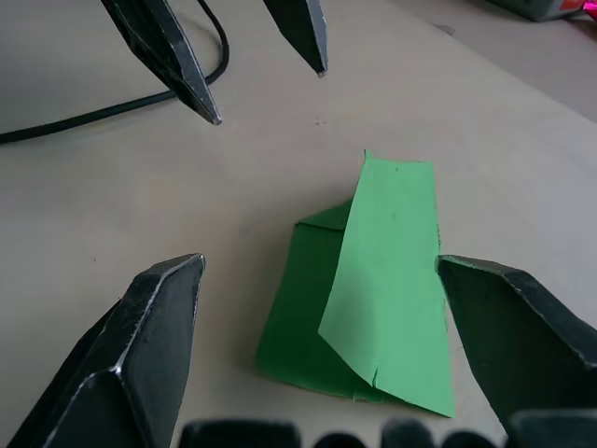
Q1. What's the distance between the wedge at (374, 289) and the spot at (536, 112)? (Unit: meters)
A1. The distance is about 0.199 meters.

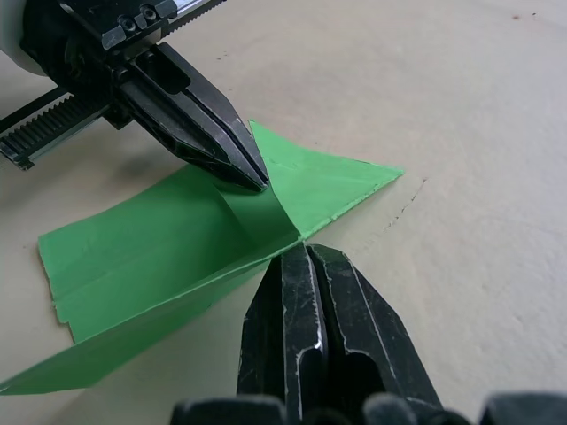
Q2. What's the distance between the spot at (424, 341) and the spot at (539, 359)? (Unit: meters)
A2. The distance is about 0.033 meters.

